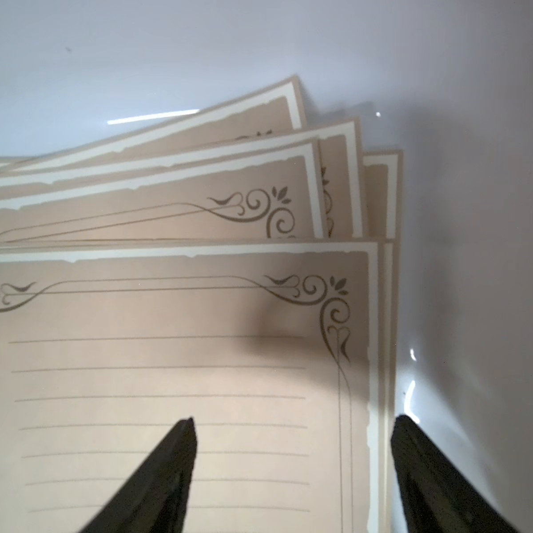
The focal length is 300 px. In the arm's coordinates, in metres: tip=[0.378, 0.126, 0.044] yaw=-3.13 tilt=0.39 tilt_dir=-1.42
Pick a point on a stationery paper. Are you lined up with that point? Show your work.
Stationery paper: pixel (154, 369)
Where the gripper would land: (291, 391)
Error right in the picture ≈ -0.058 m
Error up in the picture ≈ 0.007 m
Picture right, in the arm's axes = (cos(yaw), sin(yaw)) = (cos(-3.13), sin(-3.13)) = (-1.000, -0.012)
Picture up, in the arm's axes = (-sin(yaw), cos(yaw)) = (0.012, -1.000)
Move = error right × picture right + error up × picture up = -0.058 × (-1.000, -0.012) + 0.007 × (0.012, -1.000) = (0.058, -0.006) m
New position = tip + move = (0.378, 0.126) + (0.058, -0.006) = (0.436, 0.120) m
Distance to move = √(0.058² + (-0.006)²) = 0.058 m
Lined up (within 0.02 m)? 0.058 ≥ 0.02, so no
